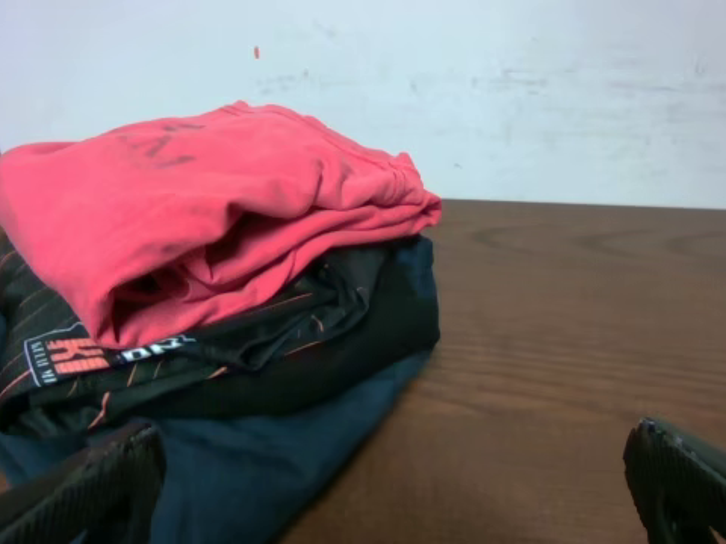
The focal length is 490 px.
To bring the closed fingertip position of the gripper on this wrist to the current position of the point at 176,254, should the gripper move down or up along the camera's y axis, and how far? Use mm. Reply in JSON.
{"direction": "up", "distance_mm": 41}

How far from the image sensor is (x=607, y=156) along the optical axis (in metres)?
0.56

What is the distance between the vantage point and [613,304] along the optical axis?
410 mm

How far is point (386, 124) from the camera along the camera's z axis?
1.904ft

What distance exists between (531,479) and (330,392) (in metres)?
0.12

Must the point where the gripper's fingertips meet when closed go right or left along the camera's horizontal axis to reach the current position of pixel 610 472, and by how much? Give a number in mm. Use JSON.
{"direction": "right", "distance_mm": 137}

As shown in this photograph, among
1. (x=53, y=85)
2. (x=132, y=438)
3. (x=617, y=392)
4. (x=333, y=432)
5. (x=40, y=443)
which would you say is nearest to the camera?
(x=132, y=438)

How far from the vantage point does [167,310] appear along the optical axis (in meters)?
0.23

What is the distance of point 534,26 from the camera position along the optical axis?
0.50m

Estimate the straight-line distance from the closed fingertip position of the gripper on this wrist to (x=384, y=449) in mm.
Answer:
211

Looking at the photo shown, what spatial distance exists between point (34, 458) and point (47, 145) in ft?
0.58

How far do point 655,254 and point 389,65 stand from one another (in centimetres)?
34.9

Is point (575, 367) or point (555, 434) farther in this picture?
point (575, 367)

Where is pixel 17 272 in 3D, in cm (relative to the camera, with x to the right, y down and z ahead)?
(-17.8, 0.0, 26.5)

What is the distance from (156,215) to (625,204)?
554mm

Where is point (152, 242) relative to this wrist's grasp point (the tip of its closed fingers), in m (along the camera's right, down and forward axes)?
(-0.094, -0.046, 0.118)

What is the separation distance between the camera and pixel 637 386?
0.33 metres

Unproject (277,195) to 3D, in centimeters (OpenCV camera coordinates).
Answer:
(-4.3, -3.9, 25.7)

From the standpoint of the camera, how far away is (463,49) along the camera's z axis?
525mm

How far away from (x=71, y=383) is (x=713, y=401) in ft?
1.23

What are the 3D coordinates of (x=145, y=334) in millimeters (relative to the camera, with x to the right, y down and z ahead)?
(-95, 28, 221)

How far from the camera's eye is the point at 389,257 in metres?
0.31

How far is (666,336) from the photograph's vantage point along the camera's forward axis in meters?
0.37

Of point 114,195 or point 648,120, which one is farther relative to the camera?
point 648,120

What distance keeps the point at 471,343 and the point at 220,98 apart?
0.43 metres

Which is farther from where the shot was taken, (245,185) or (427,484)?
(427,484)

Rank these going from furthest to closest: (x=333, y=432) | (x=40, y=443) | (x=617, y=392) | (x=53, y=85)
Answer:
(x=53, y=85), (x=617, y=392), (x=333, y=432), (x=40, y=443)
